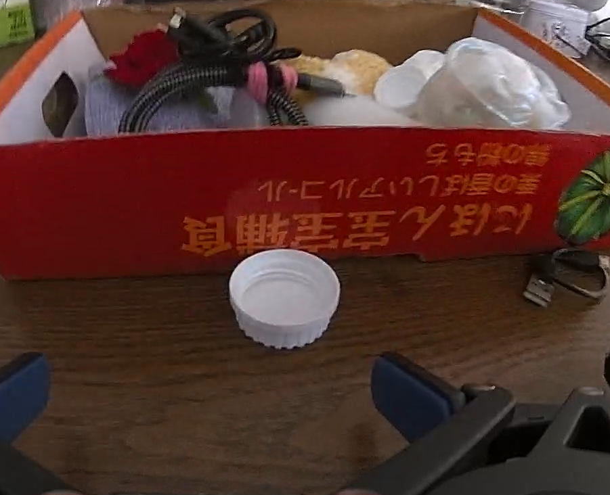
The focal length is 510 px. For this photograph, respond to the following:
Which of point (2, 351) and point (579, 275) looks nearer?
point (2, 351)

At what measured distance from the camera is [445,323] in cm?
20.5

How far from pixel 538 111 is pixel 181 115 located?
0.550 feet

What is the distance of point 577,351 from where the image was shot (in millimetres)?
195

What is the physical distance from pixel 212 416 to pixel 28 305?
0.325 feet

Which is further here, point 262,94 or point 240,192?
point 262,94

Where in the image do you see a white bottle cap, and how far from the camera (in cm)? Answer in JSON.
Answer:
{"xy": [283, 297], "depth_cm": 19.1}

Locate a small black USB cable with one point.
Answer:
[565,278]

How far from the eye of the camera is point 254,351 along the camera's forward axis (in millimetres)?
187

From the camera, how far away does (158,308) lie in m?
0.20

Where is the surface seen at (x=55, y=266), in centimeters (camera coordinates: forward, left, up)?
(19.8, 10.7, -0.9)

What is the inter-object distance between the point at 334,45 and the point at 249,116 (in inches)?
6.88

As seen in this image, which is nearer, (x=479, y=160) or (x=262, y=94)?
(x=479, y=160)

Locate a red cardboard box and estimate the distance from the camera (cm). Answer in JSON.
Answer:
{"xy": [305, 213], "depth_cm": 19.8}

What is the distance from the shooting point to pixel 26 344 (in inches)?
7.03

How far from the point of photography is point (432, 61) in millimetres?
272

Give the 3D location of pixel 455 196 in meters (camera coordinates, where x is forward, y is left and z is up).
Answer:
(0.205, -0.064, 0.021)

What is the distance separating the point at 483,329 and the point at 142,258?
0.15m

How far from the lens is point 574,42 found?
0.55 meters

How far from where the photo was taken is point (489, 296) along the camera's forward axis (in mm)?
217
